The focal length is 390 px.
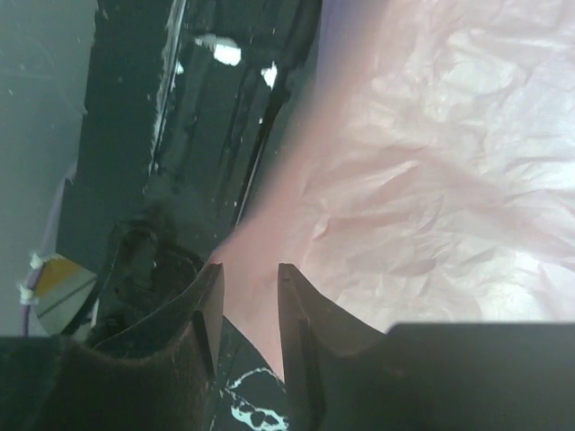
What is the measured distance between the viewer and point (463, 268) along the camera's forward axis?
226 millimetres

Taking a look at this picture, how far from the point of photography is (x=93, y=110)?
243mm

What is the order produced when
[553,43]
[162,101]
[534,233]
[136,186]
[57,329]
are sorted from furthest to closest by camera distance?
[57,329] → [136,186] → [162,101] → [534,233] → [553,43]

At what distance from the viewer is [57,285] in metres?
0.30

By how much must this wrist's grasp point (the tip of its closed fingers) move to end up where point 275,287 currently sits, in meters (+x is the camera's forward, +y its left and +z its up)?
(0.090, -0.007, -0.024)

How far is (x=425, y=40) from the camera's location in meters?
0.19

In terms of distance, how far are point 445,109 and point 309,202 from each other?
8.4cm

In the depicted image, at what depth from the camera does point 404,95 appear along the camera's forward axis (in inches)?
7.98

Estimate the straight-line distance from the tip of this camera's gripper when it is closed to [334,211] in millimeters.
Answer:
89

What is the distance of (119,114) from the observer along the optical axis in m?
0.24

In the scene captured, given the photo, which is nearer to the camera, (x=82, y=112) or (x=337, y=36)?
(x=337, y=36)

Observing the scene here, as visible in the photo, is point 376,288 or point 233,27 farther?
point 376,288

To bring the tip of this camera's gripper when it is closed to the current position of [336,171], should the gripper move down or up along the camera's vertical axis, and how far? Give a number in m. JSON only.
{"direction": "up", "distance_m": 0.045}

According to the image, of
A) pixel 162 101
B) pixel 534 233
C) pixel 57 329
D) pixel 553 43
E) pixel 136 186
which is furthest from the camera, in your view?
pixel 57 329

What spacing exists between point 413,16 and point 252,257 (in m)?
0.15

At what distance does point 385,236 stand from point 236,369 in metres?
0.15

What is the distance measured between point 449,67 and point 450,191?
2.44 inches

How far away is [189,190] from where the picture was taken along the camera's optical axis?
0.815 feet

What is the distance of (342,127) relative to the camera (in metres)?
0.21

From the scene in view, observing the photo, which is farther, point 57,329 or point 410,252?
point 57,329

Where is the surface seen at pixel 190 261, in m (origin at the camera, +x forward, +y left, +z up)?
(0.262, 0.067, -0.032)

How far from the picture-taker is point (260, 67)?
217mm

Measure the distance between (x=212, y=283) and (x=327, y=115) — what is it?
0.13 metres

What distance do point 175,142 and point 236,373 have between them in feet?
0.56

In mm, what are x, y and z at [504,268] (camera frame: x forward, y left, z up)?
(220, -117, -29)

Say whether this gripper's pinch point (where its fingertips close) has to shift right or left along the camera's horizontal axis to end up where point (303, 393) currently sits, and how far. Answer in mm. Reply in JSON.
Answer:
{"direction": "right", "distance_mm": 18}

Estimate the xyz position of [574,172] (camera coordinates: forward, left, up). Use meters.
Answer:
(0.197, -0.137, 0.020)
